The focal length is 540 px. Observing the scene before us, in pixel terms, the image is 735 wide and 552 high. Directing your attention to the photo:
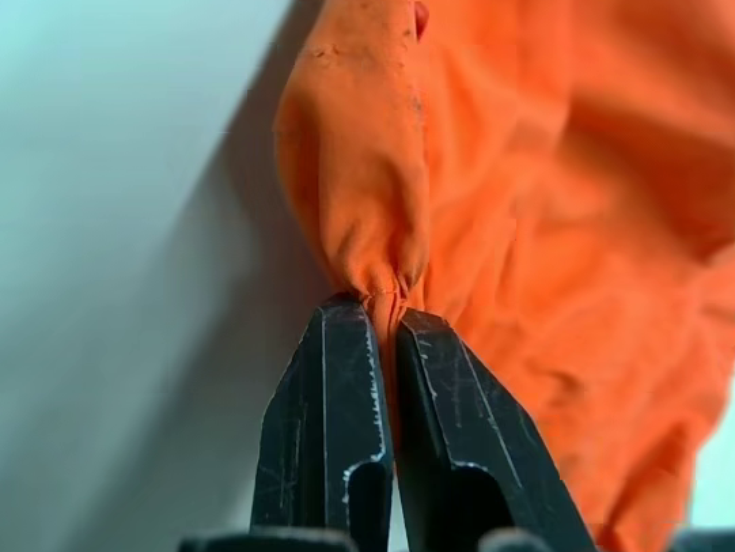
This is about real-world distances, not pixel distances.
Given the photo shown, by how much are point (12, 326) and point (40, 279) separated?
0.035 feet

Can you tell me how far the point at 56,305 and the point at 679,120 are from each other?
0.16 meters

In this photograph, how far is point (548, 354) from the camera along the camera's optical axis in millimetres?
148

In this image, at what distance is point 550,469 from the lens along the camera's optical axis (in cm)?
6.3

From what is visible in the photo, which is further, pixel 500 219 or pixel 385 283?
pixel 500 219

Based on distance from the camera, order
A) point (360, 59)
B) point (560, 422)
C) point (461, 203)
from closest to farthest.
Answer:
1. point (360, 59)
2. point (461, 203)
3. point (560, 422)

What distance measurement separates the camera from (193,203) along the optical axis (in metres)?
0.11

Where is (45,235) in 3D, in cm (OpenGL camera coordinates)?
(-6.3, 0.8, -10.1)

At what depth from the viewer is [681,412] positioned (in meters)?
0.22

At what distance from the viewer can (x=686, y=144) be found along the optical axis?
0.518 feet

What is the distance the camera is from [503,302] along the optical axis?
0.443ft

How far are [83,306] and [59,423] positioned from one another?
0.083 feet

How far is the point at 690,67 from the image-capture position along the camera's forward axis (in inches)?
5.92

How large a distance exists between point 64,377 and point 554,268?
0.12 m

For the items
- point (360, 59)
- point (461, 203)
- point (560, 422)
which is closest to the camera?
point (360, 59)

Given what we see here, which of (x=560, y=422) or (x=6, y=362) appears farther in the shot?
(x=560, y=422)

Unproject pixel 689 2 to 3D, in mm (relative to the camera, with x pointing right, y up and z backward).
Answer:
(81, 69, -141)

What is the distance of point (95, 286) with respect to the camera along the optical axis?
10.7cm

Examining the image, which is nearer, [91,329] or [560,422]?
[91,329]

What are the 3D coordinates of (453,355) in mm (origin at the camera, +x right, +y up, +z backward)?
(12, -11, -76)

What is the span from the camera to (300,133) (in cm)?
9.0
